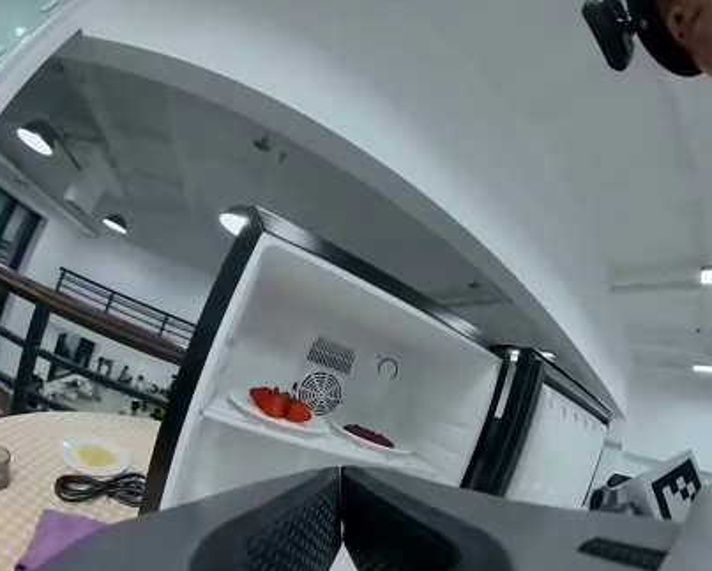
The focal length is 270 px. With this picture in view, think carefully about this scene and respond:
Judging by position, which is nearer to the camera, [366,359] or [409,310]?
[409,310]

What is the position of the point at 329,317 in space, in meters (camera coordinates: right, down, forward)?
(-0.044, 0.052, 0.436)

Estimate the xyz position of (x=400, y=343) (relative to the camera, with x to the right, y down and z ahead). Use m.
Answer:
(0.082, 0.105, 0.475)

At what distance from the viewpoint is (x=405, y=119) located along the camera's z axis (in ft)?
4.297

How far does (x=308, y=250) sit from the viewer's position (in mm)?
247

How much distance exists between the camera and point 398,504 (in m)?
0.060

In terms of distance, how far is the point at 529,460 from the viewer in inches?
11.63

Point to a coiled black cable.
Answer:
(103, 490)

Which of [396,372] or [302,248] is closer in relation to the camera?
[302,248]

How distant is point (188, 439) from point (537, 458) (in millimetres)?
460

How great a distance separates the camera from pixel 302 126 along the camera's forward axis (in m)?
1.131

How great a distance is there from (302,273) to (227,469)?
33.8 cm

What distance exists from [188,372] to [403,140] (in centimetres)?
139.6

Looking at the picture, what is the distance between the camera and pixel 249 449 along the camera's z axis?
13.84 inches

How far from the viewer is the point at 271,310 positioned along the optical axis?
15.55 inches

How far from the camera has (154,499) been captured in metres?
0.158

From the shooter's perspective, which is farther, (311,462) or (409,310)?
(311,462)

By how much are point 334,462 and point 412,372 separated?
0.223 metres

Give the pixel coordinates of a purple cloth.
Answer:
(53, 536)
